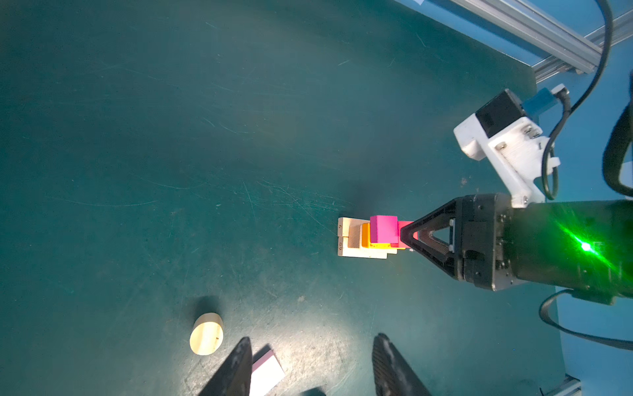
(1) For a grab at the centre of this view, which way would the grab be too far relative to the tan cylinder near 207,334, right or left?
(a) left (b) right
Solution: b
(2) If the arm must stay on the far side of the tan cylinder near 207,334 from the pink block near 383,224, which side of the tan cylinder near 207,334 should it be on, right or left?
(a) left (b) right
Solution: a
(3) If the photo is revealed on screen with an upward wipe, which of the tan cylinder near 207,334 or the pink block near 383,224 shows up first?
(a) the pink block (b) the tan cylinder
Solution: b
